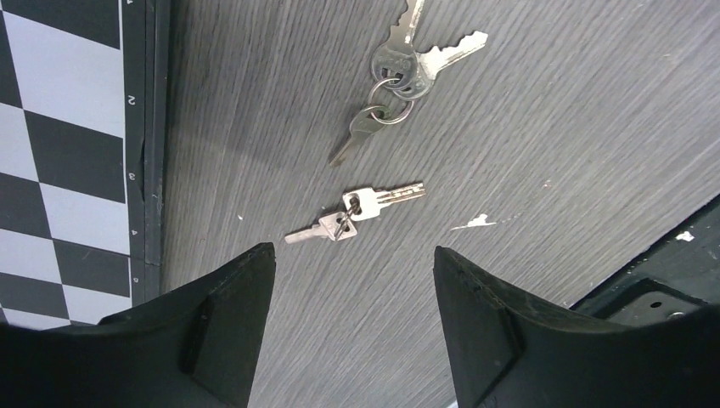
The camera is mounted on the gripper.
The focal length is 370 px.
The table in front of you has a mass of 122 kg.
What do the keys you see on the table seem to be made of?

They seem to be made of silver-coloured metal.

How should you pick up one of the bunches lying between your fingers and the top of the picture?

Grip it gently by its ring.

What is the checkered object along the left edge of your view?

It is a black-and-white chessboard with a dark border.

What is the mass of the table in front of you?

122 kg

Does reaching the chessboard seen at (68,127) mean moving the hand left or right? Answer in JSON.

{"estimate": "left"}

